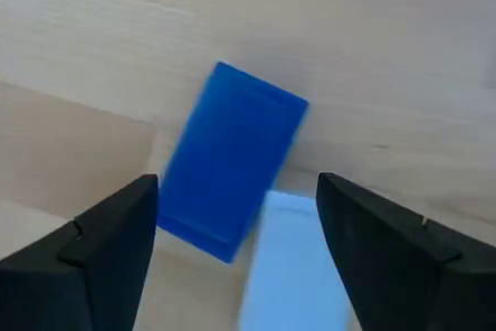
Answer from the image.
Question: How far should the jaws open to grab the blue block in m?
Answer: 0.034

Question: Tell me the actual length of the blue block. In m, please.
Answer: 0.060

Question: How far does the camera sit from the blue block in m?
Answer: 0.122

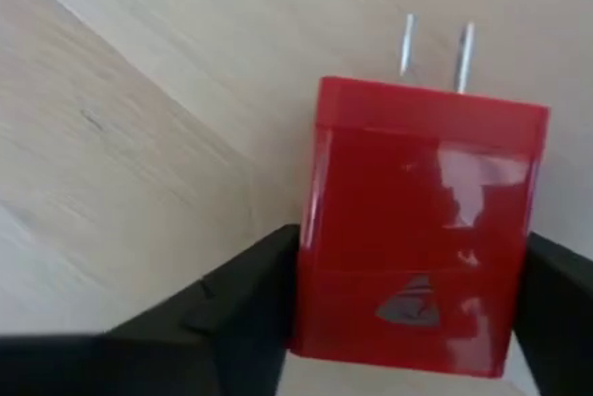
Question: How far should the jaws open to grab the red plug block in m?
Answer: 0.043

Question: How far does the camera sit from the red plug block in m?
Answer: 0.085

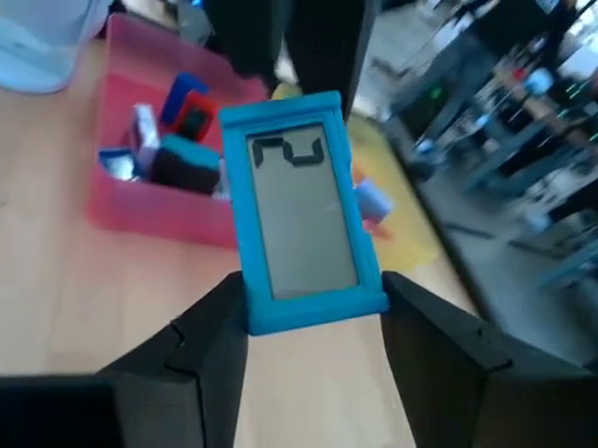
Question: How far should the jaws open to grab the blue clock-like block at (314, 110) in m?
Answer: 0.031

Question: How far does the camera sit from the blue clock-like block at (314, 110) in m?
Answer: 0.113

